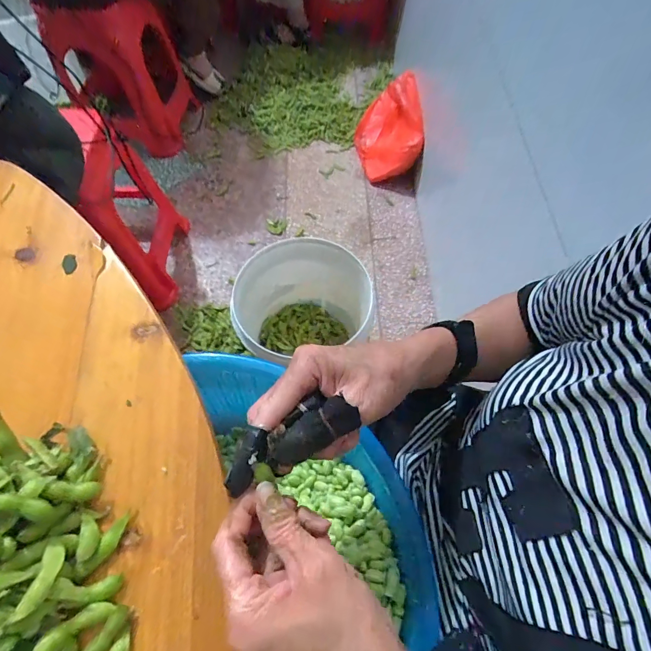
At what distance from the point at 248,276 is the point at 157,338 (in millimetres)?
617

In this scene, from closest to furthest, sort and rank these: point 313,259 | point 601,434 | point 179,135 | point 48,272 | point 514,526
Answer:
1. point 601,434
2. point 514,526
3. point 48,272
4. point 313,259
5. point 179,135

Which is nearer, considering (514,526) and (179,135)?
(514,526)

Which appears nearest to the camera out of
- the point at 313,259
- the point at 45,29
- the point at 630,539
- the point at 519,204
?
the point at 630,539

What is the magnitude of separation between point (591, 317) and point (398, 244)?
1111 mm

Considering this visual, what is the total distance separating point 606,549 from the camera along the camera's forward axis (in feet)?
0.667

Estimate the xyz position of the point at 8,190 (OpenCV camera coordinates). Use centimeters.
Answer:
(-32.2, -13.7, 37.9)

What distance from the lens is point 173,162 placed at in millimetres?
1433

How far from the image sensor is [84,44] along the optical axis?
3.681 ft

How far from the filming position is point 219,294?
4.072 feet

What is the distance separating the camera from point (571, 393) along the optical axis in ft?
0.772

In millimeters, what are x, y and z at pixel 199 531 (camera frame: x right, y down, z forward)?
(-88, 145, 262)

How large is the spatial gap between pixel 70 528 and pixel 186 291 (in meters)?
1.068

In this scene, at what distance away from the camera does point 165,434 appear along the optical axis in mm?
289

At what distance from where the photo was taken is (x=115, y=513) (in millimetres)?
264

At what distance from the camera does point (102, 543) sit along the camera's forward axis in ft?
0.817

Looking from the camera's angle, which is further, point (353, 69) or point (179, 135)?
point (353, 69)

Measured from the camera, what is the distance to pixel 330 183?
4.848 ft

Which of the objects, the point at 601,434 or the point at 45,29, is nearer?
the point at 601,434

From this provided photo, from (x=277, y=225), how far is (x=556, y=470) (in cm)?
126.0

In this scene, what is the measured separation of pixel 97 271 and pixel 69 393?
0.114 m

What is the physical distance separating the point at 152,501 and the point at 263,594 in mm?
117

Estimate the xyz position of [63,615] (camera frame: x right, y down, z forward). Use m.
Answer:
(-0.160, 0.177, 0.229)
